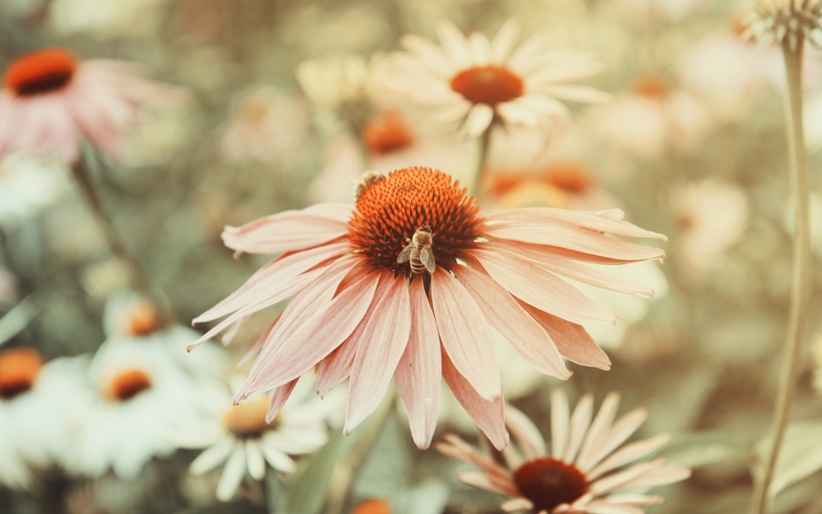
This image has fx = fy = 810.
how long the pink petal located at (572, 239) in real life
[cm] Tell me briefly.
Looks like 4.5 cm.

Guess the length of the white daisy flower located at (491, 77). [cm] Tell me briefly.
Around 7.6 cm, longest side.

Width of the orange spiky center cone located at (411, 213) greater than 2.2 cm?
Yes

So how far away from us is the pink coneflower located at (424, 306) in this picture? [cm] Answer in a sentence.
It's roughly 20.4 cm from the lens.

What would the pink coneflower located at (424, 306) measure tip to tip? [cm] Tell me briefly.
11.7 cm.

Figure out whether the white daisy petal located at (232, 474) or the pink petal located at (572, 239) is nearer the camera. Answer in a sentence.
The closer one is the pink petal.

